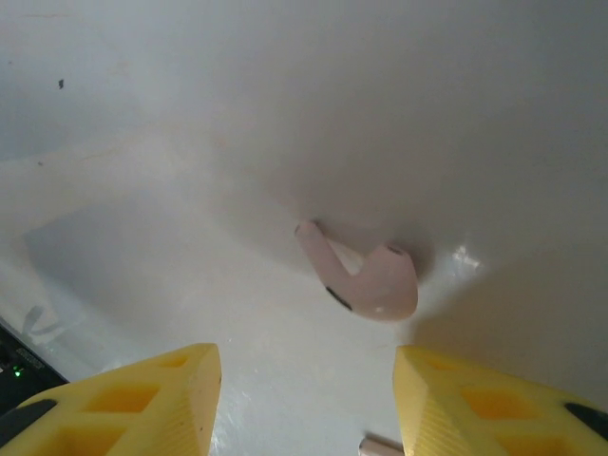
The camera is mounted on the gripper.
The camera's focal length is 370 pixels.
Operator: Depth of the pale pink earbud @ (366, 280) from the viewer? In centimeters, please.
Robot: Roughly 8cm from the viewpoint.
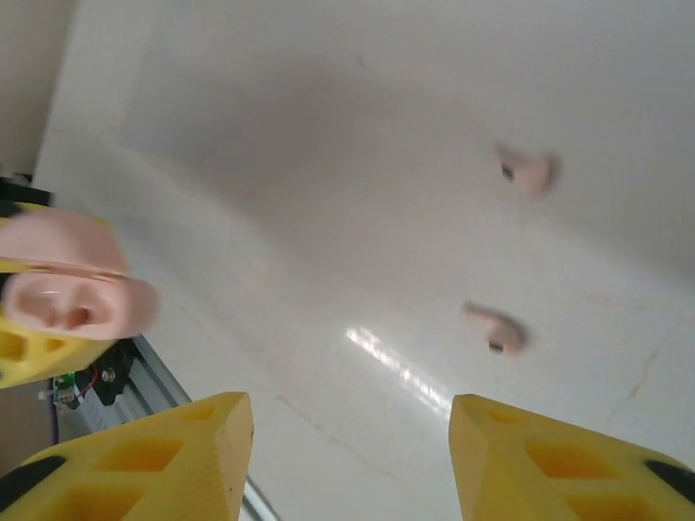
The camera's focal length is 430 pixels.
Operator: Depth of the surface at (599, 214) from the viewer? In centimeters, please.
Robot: Roughly 18cm from the viewpoint.
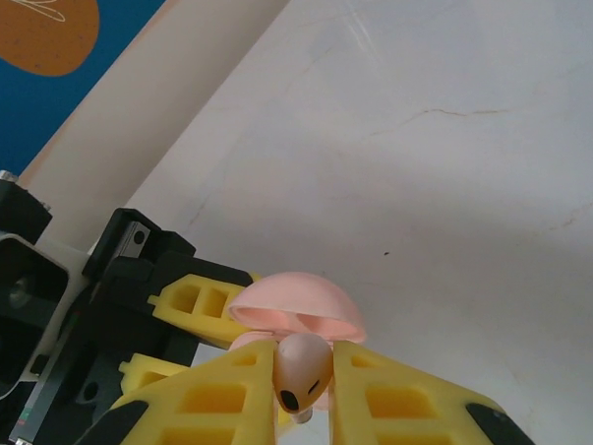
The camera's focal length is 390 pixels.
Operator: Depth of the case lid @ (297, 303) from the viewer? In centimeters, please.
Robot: Roughly 12cm from the viewpoint.
